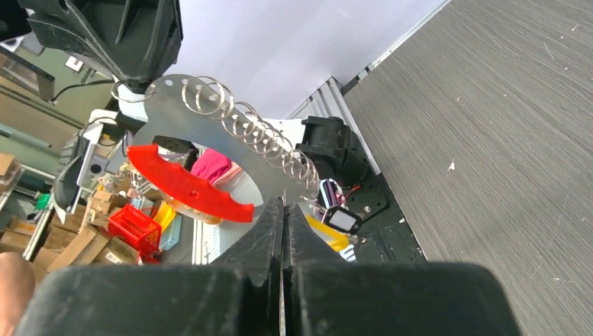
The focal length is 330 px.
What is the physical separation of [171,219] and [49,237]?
1.32 m

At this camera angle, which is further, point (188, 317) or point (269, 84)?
point (269, 84)

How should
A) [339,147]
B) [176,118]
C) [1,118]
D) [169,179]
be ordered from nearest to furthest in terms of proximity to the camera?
[176,118], [169,179], [339,147], [1,118]

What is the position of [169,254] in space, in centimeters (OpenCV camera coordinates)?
(-108.6, 74.2, 280.0)

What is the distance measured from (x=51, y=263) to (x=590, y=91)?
379.0 centimetres

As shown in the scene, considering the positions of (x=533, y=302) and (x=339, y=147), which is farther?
(x=339, y=147)

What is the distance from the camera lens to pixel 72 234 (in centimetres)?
341.2

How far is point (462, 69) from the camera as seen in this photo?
0.56 meters

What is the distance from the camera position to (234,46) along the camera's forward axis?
726 mm

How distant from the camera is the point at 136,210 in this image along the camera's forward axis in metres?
3.02

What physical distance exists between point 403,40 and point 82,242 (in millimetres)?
2879

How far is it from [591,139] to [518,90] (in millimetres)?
120

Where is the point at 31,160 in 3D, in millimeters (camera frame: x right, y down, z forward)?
(-3319, -92, 4030)

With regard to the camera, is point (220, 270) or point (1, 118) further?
point (1, 118)

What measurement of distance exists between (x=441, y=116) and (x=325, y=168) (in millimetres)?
212

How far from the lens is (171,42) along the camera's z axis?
22.7 centimetres

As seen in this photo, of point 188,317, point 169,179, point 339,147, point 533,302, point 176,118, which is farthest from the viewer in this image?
point 339,147

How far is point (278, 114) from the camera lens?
2.874 feet

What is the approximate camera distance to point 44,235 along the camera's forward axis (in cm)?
321.0

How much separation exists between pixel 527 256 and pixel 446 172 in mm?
156

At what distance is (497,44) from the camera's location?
0.53 m

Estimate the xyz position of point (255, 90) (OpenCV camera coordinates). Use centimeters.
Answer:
(-10.2, -19.1, 81.4)

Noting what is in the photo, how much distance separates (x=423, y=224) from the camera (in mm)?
488
